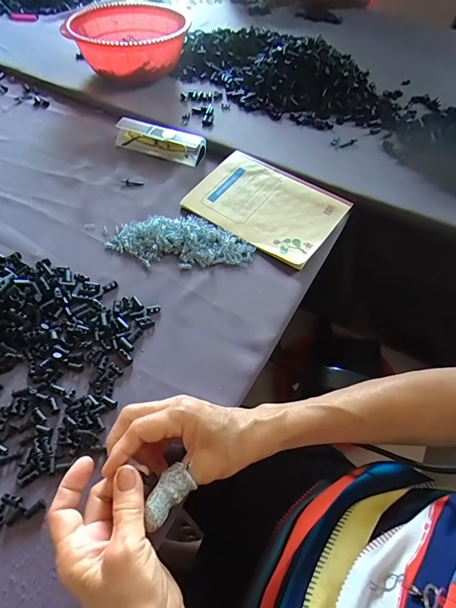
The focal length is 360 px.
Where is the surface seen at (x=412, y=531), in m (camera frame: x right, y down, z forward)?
(0.142, 0.175, 0.280)

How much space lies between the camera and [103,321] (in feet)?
1.346

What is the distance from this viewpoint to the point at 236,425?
290 millimetres

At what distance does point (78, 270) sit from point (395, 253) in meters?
0.487

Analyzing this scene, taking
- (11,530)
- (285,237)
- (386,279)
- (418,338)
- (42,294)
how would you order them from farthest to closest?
(418,338), (386,279), (285,237), (42,294), (11,530)

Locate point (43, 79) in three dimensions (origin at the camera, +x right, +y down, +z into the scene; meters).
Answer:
(-0.400, -0.485, 0.789)

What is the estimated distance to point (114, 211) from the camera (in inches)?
21.01

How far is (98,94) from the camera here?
2.435ft

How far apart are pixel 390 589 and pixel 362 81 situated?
819 millimetres

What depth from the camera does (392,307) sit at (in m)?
0.709

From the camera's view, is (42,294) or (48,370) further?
(42,294)

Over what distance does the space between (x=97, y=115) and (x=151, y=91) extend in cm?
12.6

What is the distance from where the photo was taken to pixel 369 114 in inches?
27.45

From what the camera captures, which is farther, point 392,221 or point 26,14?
point 26,14

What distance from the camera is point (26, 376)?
1.229 ft

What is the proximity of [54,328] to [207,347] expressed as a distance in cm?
17.2

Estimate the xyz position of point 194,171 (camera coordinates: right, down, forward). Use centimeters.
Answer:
(-5.6, -22.4, 61.6)

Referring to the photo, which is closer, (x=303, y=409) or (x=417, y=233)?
(x=303, y=409)

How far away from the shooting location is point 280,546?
1.110 ft

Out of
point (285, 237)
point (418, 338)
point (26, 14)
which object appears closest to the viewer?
point (285, 237)

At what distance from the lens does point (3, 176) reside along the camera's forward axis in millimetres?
581

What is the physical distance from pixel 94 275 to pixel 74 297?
45 mm

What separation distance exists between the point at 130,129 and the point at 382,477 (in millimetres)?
625
